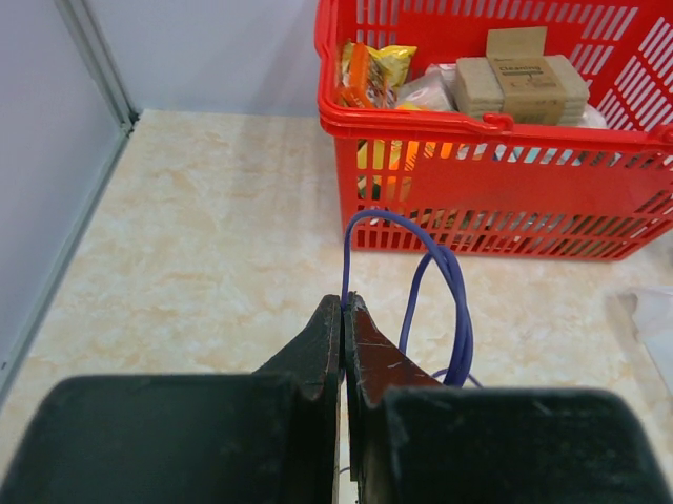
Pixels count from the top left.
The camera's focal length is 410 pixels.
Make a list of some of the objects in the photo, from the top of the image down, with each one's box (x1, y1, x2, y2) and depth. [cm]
red plastic basket: [315, 0, 673, 260]; 41.3 cm
orange snack packet: [342, 43, 394, 108]; 51.6 cm
yellow snack bag: [368, 45, 417, 93]; 57.4 cm
white plastic bag: [395, 72, 456, 111]; 54.7 cm
white plastic bag: [578, 104, 609, 129]; 55.8 cm

